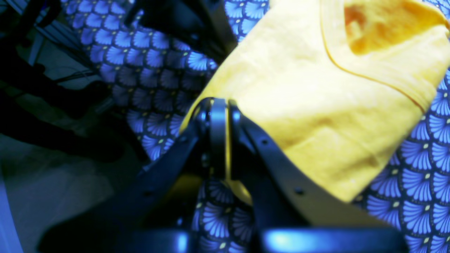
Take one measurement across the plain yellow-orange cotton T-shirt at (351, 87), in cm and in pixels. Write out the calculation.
True size ≈ 12.4 cm
Endpoints: (243, 40), (420, 117)
Size in pixels = √((420 − 243)² + (117 − 40)²) = 193 px
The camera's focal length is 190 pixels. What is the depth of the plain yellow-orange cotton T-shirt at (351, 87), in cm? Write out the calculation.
Distance from the camera = focal length × true size ÷ size in pixels = 190 × 12.4 ÷ 193 = 12.2 cm
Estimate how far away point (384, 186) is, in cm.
16.2
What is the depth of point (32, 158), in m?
1.03
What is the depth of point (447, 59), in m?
0.12
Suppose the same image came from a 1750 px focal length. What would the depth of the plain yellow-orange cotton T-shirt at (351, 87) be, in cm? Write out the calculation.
Distance from the camera = focal length × true size ÷ size in pixels = 1750 × 12.4 ÷ 193 = 112.4 cm
